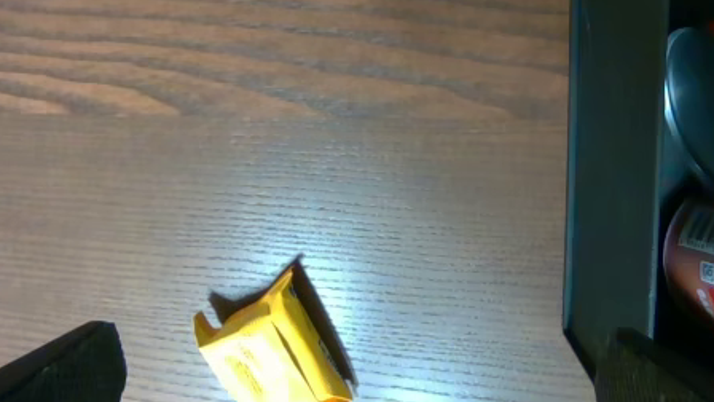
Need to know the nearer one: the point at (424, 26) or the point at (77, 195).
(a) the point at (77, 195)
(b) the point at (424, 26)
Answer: b
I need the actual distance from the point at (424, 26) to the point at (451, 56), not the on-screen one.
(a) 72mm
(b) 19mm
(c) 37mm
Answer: b
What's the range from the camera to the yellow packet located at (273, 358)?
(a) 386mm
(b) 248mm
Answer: b
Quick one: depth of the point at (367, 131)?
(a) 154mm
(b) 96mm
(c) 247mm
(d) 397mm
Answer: c
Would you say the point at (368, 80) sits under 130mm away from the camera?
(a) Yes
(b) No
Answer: b
